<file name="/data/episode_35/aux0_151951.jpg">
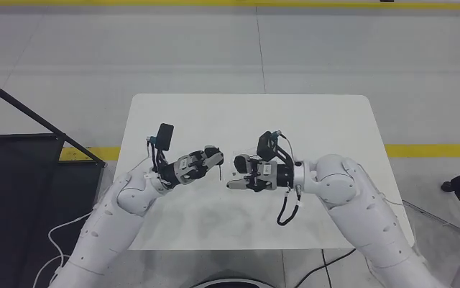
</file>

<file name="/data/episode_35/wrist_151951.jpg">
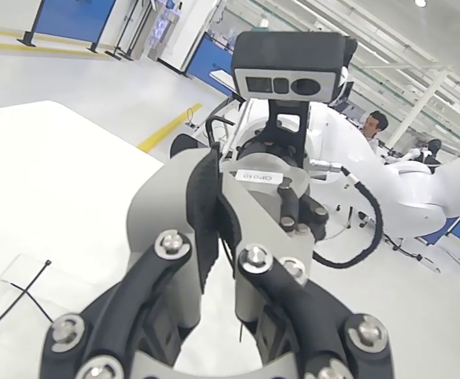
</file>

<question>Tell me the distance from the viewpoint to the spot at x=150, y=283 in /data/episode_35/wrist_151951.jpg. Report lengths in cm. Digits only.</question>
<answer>8.0</answer>
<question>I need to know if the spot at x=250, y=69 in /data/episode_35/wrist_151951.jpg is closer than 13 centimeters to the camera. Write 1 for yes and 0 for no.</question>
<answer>0</answer>
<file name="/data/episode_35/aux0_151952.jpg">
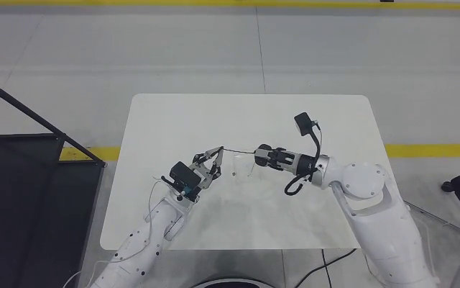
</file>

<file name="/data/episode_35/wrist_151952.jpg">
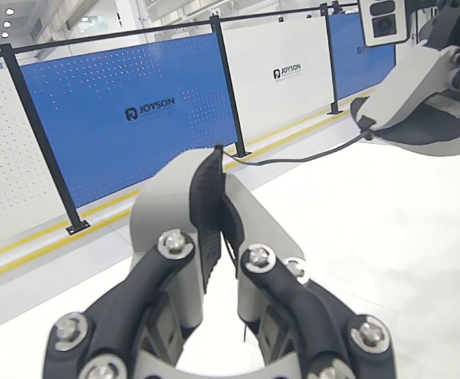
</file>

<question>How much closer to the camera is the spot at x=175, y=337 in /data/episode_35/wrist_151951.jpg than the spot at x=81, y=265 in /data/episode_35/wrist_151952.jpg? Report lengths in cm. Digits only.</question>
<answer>151.8</answer>
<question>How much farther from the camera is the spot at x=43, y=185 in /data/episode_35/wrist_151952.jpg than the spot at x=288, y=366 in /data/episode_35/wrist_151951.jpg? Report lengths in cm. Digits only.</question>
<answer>182.8</answer>
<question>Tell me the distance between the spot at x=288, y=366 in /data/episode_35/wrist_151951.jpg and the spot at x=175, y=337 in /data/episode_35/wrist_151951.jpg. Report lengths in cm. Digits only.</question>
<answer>4.0</answer>
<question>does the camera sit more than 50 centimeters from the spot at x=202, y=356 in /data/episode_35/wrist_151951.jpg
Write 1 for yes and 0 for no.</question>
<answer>0</answer>
